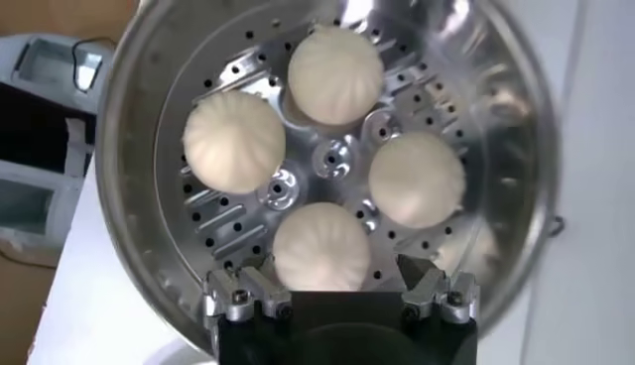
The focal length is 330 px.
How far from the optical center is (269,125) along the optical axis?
0.242 meters

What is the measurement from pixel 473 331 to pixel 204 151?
0.630ft

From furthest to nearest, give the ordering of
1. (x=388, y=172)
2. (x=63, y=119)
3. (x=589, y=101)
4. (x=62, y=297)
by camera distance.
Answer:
(x=63, y=119), (x=589, y=101), (x=62, y=297), (x=388, y=172)

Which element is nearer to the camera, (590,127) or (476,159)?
(476,159)

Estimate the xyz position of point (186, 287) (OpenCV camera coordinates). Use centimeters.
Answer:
(-9.3, 6.9, 22.5)

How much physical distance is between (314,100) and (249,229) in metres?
0.114

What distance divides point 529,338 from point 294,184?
1.296 ft

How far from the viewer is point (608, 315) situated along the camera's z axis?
449 millimetres

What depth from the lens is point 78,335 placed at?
1.240 feet

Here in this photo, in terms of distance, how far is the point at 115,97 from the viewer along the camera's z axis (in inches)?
7.67

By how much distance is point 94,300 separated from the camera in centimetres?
38.3

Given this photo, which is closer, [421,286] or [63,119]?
[421,286]

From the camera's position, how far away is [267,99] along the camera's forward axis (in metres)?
0.274

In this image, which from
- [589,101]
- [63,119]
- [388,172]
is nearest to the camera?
[388,172]

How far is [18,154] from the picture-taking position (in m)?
0.802

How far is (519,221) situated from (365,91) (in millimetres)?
144

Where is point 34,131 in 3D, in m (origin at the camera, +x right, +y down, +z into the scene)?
(-0.694, -0.133, 0.789)

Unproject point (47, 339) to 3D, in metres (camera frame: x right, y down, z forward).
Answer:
(-0.314, 0.176, 0.374)

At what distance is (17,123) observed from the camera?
76.5 centimetres

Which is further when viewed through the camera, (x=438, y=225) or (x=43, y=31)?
(x=43, y=31)

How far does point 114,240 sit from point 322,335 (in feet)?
0.423

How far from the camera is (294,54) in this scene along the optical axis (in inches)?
10.18

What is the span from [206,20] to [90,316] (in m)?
0.358
